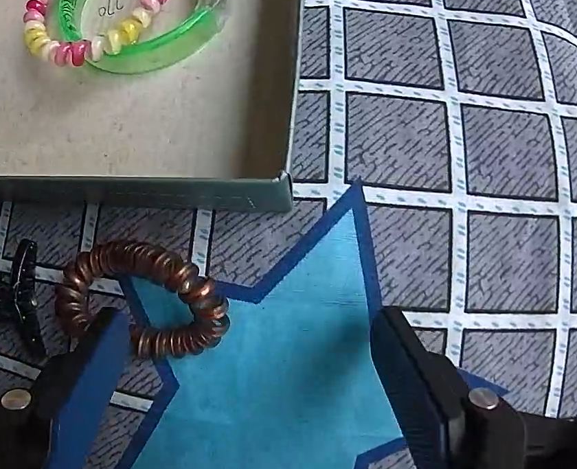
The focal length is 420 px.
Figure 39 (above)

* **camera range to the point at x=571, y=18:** 0.146 m
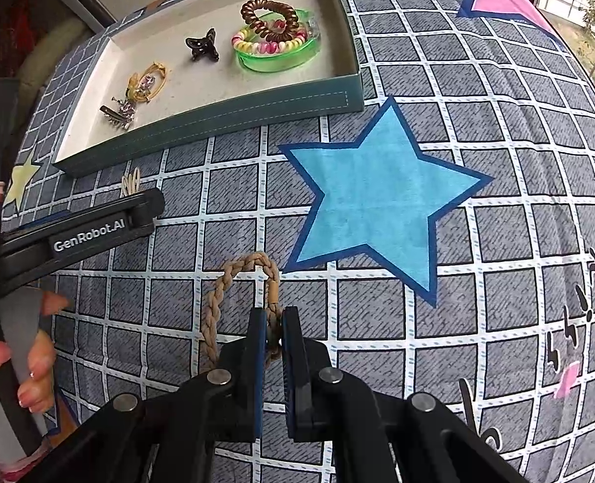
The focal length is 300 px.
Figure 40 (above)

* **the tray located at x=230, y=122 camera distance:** 0.201 m
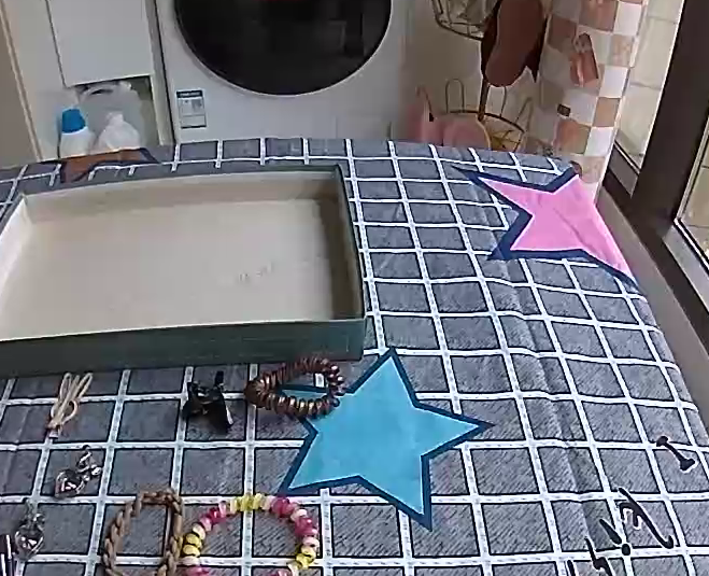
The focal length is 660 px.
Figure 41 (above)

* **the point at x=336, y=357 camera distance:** 0.439 m
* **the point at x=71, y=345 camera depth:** 0.408 m
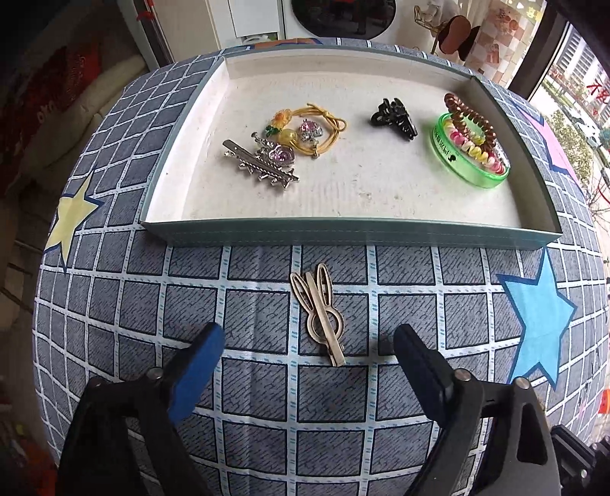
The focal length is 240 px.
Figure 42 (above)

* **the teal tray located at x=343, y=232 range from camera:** 0.113 m
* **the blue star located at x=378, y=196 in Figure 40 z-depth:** 0.176 m
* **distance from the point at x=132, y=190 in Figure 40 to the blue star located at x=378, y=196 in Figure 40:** 0.192 m
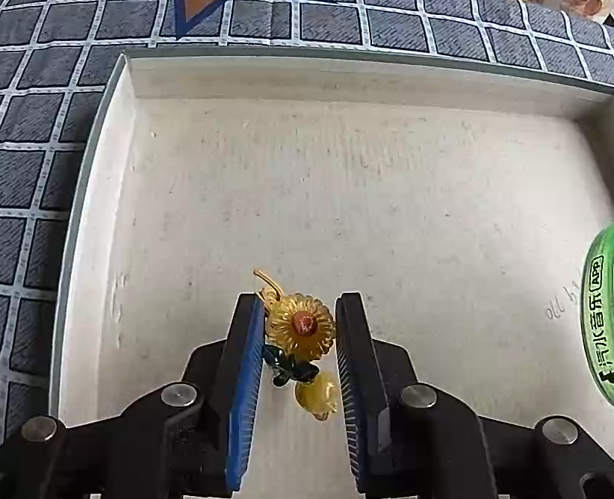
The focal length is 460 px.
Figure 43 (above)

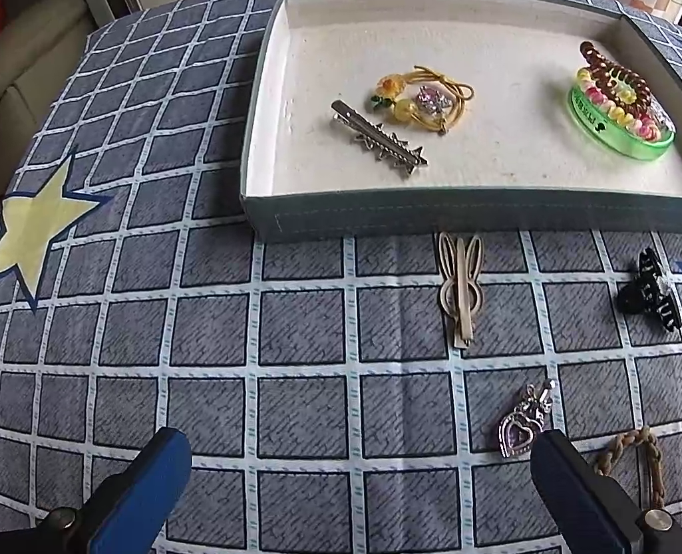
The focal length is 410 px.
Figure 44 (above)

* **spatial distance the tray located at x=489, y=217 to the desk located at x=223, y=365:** 0.136 m
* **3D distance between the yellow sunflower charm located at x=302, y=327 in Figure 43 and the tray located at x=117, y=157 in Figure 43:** 0.130 m
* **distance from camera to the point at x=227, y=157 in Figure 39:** 0.141 m
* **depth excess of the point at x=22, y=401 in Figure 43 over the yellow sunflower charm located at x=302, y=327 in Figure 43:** 0.033 m
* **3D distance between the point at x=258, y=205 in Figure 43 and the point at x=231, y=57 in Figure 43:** 0.073 m
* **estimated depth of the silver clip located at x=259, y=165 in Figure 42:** 0.144 m
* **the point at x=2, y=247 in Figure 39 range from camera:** 0.143 m
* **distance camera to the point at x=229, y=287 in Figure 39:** 0.136 m
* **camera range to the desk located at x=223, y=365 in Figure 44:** 0.173 m
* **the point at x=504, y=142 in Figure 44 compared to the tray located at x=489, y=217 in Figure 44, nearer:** The tray located at x=489, y=217 in Figure 44
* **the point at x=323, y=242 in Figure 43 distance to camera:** 0.203 m
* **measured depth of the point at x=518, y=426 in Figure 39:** 0.068 m
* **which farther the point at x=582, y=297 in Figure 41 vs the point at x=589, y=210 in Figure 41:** The point at x=589, y=210 in Figure 41
